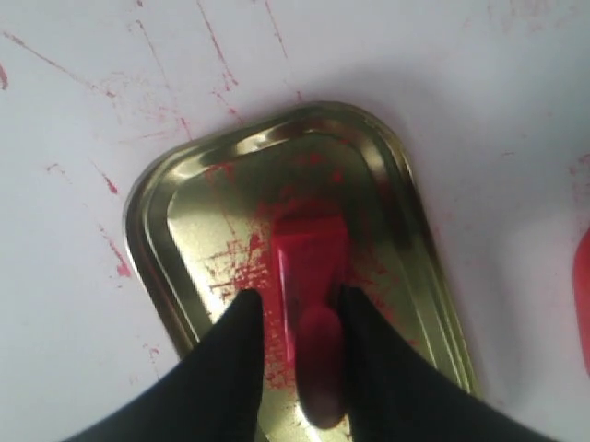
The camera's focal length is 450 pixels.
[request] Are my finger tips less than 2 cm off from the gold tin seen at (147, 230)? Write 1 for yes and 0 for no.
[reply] 0
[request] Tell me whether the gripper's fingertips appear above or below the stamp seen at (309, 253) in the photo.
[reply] below
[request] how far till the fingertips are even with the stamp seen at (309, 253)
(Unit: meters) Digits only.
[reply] 0.009
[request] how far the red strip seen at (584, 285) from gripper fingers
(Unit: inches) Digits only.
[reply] 3.5
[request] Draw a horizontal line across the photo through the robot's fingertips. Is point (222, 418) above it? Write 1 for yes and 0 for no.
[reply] 0
